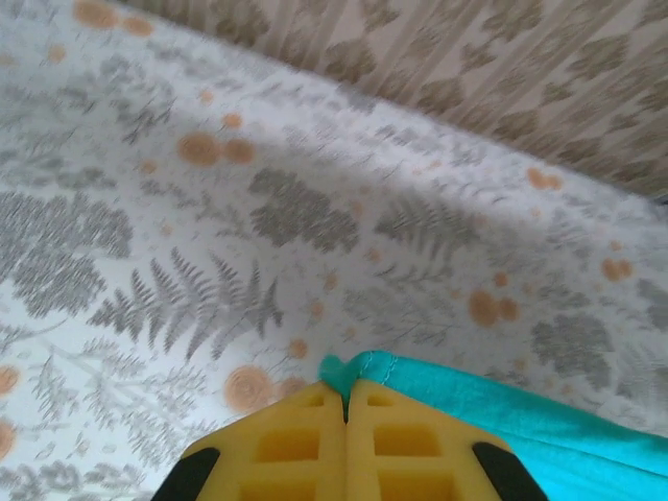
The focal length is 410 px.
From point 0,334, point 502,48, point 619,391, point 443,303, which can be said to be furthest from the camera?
point 619,391

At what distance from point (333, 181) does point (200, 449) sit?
41.6 centimetres

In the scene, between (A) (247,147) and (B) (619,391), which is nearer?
(A) (247,147)

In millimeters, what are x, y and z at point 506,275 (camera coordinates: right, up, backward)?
(219, -31, -525)

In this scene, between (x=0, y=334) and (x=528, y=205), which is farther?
(x=528, y=205)

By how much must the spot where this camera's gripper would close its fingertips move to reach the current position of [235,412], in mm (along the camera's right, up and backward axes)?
(-87, -100, -242)

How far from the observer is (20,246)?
1.035ft

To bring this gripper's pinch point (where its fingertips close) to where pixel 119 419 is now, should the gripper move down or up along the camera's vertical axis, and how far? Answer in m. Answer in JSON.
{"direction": "down", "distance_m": 0.091}

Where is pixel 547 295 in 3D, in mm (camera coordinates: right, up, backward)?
(282, -60, -542)

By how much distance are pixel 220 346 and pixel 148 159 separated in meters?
0.190

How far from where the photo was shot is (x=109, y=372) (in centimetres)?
31.0

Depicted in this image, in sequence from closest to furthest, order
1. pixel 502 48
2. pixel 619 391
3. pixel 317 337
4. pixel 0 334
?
pixel 0 334
pixel 317 337
pixel 502 48
pixel 619 391

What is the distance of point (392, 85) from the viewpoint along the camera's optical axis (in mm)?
553

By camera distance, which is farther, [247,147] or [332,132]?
[332,132]

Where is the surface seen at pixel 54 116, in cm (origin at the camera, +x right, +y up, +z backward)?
(-25.5, 12.2, -36.3)

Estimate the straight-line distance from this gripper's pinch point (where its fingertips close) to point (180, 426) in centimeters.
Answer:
27.5

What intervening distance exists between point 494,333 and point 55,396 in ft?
1.422

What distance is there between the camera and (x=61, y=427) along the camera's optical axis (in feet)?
0.938

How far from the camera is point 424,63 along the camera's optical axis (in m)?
0.518

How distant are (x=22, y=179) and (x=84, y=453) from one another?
0.224 meters

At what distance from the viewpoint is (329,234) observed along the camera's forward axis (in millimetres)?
436

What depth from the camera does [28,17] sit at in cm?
38.7

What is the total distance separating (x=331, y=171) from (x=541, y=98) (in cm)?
33.5

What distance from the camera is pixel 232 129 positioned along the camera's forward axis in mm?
434

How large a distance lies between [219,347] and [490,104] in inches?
19.43

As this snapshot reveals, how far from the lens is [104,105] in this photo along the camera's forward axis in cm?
38.5

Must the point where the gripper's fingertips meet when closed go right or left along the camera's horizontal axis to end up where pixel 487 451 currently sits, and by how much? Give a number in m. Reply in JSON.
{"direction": "right", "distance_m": 0.021}
